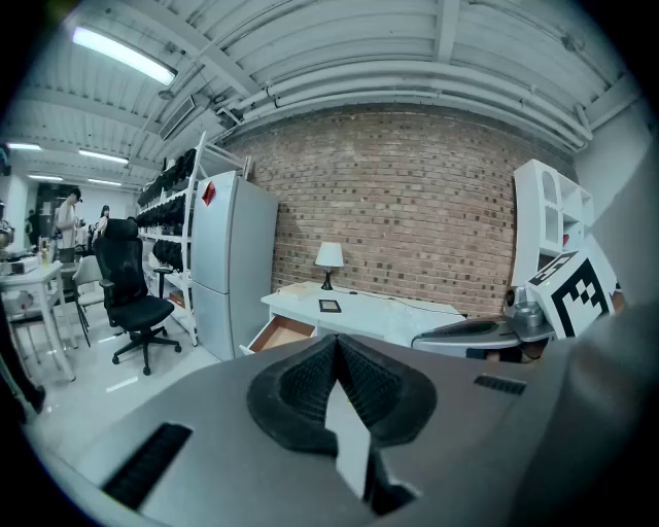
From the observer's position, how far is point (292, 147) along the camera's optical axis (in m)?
1.375

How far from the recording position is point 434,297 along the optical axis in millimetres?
1097

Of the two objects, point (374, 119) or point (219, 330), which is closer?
point (219, 330)

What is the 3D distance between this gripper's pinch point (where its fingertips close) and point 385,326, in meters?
0.692

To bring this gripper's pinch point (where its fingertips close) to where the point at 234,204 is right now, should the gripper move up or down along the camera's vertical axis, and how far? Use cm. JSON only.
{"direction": "up", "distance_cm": 45.2}

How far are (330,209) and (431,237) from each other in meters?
0.866

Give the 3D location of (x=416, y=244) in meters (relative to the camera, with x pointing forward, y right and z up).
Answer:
(1.118, 0.657, 0.139)

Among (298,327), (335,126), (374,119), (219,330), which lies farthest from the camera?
(335,126)

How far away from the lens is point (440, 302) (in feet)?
3.549

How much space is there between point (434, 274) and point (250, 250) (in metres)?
1.458

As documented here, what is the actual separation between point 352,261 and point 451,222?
0.858 metres

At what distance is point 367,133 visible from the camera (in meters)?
1.143

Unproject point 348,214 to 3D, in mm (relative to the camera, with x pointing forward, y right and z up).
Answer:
(1265, 140, 400)

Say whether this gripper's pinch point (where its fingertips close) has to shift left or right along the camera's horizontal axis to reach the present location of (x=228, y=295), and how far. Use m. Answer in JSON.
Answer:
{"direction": "left", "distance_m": 0.754}

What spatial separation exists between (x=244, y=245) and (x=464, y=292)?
177.0 centimetres

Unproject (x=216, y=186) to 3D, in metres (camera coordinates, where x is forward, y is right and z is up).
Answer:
(0.913, -0.833, 0.548)

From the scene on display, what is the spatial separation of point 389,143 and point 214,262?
1.685 meters

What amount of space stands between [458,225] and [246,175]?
212.1cm

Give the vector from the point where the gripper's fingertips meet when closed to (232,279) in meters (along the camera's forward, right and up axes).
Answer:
(0.902, -0.728, -0.071)

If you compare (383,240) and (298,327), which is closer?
(298,327)

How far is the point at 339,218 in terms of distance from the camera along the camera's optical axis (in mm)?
1294

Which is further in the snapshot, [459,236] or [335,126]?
[335,126]

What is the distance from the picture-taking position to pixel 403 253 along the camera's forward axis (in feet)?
3.795

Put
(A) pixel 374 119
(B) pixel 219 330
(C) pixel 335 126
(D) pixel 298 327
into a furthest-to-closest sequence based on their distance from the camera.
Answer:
(C) pixel 335 126
(A) pixel 374 119
(B) pixel 219 330
(D) pixel 298 327

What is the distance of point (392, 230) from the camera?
3.830 feet

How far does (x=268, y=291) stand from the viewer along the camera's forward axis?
145.0cm

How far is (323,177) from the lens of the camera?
4.275 ft
